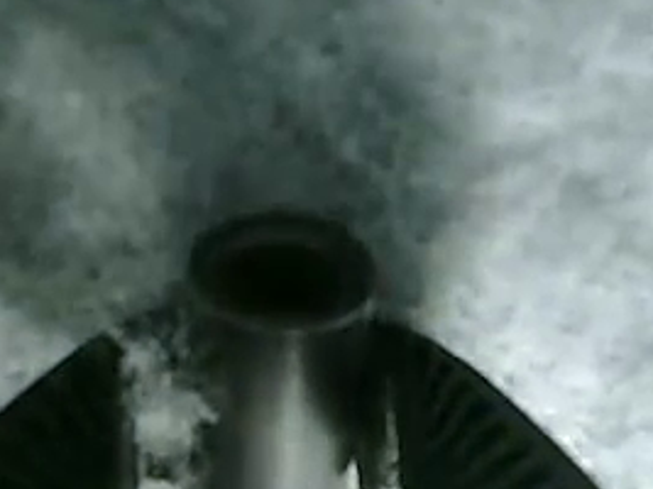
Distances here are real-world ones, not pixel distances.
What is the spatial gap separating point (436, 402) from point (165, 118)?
3.8 cm

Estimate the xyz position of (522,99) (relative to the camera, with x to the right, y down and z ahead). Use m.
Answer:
(0.017, -0.013, 0.097)

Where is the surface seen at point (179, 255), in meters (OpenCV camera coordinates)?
(-0.015, 0.001, 0.112)

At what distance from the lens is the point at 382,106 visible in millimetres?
99

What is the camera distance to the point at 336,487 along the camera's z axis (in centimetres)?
11.7

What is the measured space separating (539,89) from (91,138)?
41 mm

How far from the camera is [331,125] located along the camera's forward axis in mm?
100

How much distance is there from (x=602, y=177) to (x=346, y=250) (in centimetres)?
2.5

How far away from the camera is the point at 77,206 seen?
0.108 m

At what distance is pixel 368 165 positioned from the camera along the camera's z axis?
0.103 metres

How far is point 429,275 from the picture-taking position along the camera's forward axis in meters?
0.111

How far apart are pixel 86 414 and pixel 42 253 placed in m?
0.018

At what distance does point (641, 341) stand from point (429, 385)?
0.077ft

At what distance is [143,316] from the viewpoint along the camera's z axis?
4.57 inches

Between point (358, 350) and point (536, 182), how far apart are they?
0.076 ft

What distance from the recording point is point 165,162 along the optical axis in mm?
104

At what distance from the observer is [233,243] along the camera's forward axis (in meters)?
0.105

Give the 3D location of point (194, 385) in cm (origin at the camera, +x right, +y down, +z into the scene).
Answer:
(-1.3, 1.3, 10.8)
